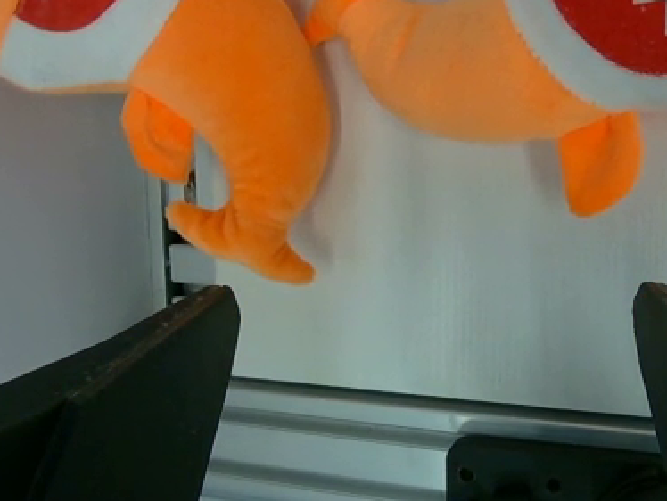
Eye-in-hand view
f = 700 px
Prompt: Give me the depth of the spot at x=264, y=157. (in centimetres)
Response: I'd say 30.2 cm.

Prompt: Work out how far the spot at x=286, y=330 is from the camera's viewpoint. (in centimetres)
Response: It's about 36.3 cm away.

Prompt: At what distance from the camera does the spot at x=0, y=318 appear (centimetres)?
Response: The camera is 36.1 cm from the spot at x=0, y=318.

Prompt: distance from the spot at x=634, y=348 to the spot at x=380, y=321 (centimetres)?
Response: That's roughly 11.8 cm.

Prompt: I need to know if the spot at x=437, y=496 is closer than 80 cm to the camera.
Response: Yes

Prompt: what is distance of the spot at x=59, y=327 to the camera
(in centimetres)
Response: Around 39.3 cm.

